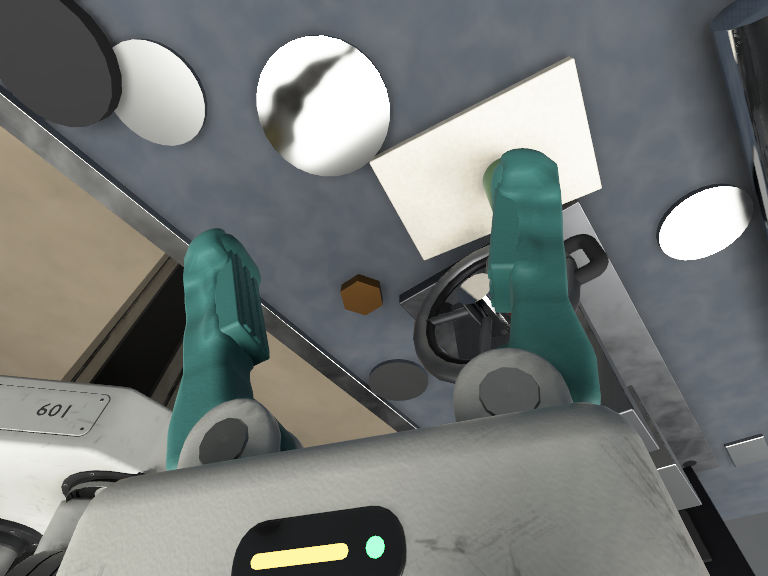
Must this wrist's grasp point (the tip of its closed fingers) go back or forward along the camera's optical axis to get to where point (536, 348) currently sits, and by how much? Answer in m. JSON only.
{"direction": "back", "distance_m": 0.050}

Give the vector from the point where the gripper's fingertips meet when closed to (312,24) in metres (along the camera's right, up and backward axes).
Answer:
(-0.068, 0.249, -0.295)

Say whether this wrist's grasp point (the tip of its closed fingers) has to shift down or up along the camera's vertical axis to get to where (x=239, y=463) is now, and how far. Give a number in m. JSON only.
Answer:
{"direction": "down", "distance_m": 0.043}

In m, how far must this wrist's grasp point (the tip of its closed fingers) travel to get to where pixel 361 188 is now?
0.419

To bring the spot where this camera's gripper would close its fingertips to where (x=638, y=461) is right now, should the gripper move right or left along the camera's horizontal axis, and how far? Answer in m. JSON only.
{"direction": "right", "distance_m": 0.031}

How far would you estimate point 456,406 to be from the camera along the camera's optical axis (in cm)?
6.6

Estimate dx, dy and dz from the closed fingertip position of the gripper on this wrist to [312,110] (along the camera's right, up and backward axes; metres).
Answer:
(-0.075, 0.179, -0.338)

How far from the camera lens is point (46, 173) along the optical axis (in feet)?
4.455

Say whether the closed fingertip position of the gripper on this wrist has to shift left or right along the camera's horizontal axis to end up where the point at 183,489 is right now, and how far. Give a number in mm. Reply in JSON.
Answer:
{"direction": "left", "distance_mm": 20}

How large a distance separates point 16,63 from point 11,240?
1493 millimetres

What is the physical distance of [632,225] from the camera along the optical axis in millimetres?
548

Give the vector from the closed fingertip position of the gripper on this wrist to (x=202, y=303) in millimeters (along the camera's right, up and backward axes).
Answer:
(-41, -24, 17)

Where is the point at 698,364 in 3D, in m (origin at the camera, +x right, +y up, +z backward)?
(0.548, -0.133, -0.711)

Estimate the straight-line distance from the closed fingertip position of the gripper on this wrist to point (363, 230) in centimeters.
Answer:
44.7

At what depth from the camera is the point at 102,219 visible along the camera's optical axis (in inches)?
57.50

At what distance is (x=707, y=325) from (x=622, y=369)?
0.470 feet

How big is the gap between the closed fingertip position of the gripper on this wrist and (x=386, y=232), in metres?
0.447

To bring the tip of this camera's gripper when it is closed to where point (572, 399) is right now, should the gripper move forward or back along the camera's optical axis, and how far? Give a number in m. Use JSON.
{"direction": "back", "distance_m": 0.057}

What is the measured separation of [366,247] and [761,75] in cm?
44.9

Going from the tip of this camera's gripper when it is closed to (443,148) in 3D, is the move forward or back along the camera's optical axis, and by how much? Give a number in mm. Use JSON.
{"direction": "forward", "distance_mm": 355}
